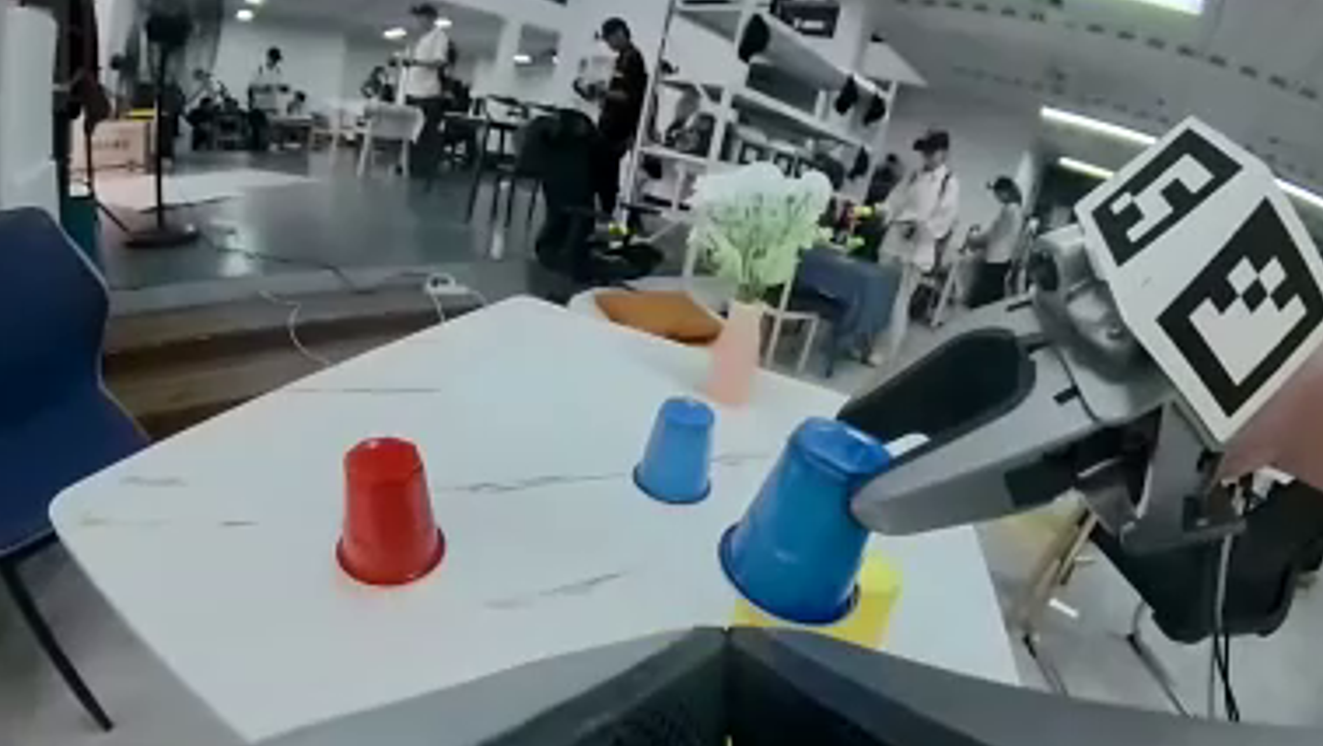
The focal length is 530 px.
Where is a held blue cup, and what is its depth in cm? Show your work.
Position in the image: (803, 523)
Edges: (751, 500), (868, 536)
Apparent size = sqrt((868 - 751)**2 + (536 - 500)**2) = 122 px
Actual size ~ 5.3 cm
Distance = focal length * actual size / apparent size = 530 * 5.3 / 122 = 23.0 cm
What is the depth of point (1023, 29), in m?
3.642
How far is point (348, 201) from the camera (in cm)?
342.6
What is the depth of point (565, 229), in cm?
254.6
